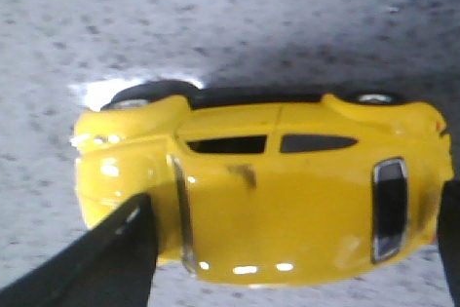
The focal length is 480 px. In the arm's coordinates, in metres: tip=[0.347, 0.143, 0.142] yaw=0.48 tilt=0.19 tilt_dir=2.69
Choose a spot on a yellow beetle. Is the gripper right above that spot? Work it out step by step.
Yellow beetle: pixel (278, 189)
Going straight down, the gripper lands at: (305, 224)
Gap right in the picture ≈ -0.005 m
Gap up in the picture ≈ 0.013 m
Picture right, in the arm's axes = (cos(yaw), sin(yaw)) = (cos(0.48), sin(0.48)) = (0.887, 0.462)
Picture up, in the arm's axes = (-sin(yaw), cos(yaw)) = (-0.462, 0.887)
Move = gap right × picture right + gap up × picture up = -0.005 × (0.887, 0.462) + 0.013 × (-0.462, 0.887) = (-0.010, 0.009) m
Goal = tip + move = (0.347, 0.143) + (-0.010, 0.009) = (0.337, 0.152) m
Distance to move = √((-0.010)² + 0.009²) = 0.013 m
Lined up (within 0.02 m)? 0.013 < 0.02, so yes
